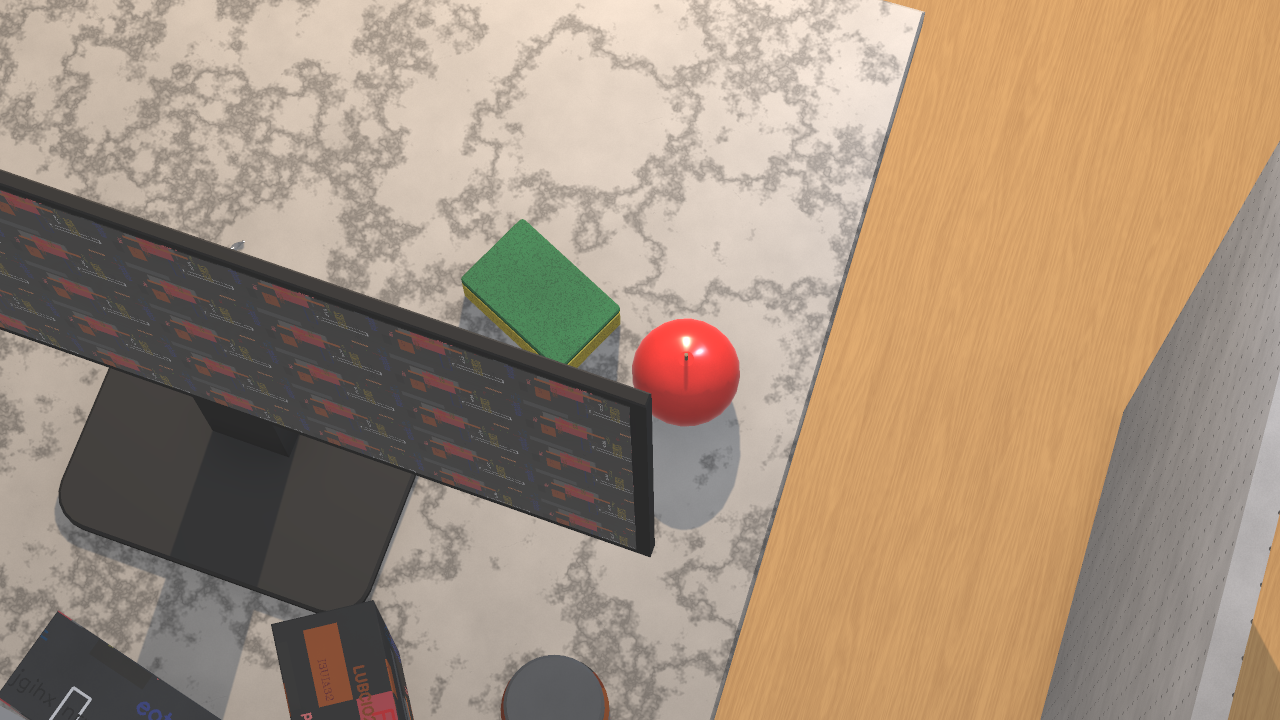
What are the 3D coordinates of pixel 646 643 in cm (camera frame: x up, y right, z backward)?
(-18.6, 0.4, -193.0)

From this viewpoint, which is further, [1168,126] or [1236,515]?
[1168,126]

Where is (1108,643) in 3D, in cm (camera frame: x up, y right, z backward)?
(-22.1, 36.4, -229.2)

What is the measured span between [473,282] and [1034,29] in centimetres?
113.2

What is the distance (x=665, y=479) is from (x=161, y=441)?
336 mm

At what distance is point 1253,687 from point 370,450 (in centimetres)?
123.9

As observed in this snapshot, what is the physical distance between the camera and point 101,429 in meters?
1.963

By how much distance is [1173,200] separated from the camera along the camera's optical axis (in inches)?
113.61

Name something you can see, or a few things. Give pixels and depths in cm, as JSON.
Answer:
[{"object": "monitor", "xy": [305, 379], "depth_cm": 166.8}]

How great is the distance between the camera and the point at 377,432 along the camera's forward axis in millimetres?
1734

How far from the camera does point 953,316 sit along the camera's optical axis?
2.855 m

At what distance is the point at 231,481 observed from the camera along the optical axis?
1.952 metres

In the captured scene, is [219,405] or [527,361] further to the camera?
[219,405]

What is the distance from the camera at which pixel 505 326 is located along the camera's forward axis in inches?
77.43

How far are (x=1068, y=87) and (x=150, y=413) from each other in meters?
1.252

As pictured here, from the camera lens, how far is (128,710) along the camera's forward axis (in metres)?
1.707

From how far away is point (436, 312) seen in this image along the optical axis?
1993mm

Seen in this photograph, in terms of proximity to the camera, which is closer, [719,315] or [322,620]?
[322,620]
